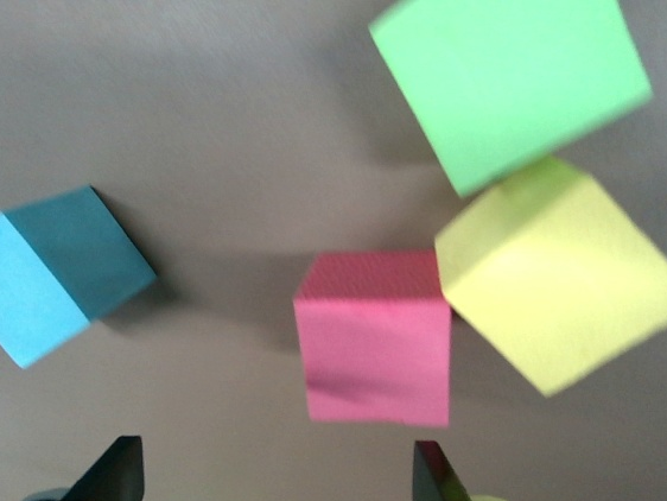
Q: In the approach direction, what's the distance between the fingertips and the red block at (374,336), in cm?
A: 2.1 cm
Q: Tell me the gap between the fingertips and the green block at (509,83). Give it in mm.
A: 145 mm
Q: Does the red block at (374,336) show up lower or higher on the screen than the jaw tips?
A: Higher
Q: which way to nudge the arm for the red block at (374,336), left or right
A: Right
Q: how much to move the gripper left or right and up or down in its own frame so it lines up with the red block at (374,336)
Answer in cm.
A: Right by 3.7 cm, then up by 4.2 cm
